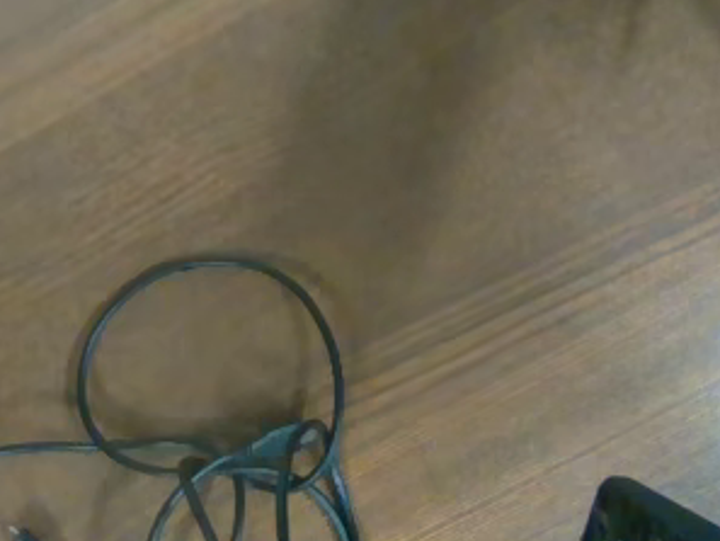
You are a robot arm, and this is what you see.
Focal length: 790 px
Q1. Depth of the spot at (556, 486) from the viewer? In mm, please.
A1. 468 mm

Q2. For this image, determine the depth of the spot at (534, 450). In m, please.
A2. 0.472 m

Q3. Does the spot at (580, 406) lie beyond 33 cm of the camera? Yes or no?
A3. Yes

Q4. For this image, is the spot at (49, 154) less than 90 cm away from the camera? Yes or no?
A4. Yes

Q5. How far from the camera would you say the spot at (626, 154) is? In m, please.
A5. 0.506 m

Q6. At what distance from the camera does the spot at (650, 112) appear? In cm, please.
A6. 51.2 cm

